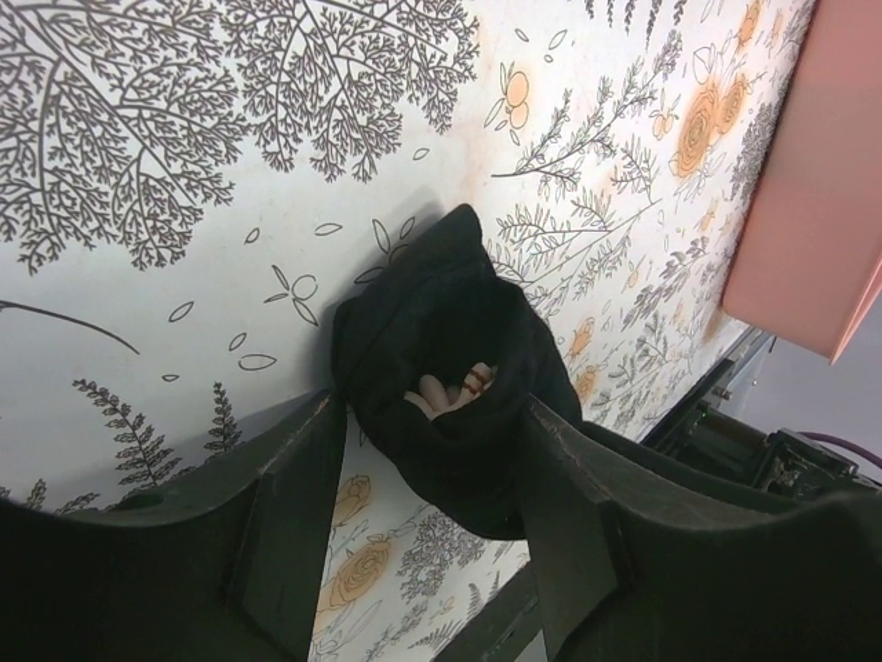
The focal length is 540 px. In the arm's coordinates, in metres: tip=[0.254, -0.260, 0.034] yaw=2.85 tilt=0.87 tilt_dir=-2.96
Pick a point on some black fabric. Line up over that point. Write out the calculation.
Black fabric: pixel (438, 313)
Going straight down, the gripper lands at: (425, 401)
Gap right in the image: about 0.010 m
Gap up in the image: about 0.022 m
Image right, in the arm's axes = (cos(yaw), sin(yaw)) = (cos(2.85), sin(2.85)) = (-0.958, 0.287)
Image up, in the arm's axes = (-sin(yaw), cos(yaw)) = (-0.287, -0.958)
Move = gap right * image right + gap up * image up = 0.010 * (-0.958, 0.287) + 0.022 * (-0.287, -0.958) = (-0.016, -0.018) m
New position = tip + move = (0.254, -0.260) + (-0.016, -0.018) = (0.238, -0.278) m
Length of the move = sqrt((-0.016)^2 + (-0.018)^2) = 0.024 m
Already lined up (within 0.02 m)? 0.024 >= 0.02, so no
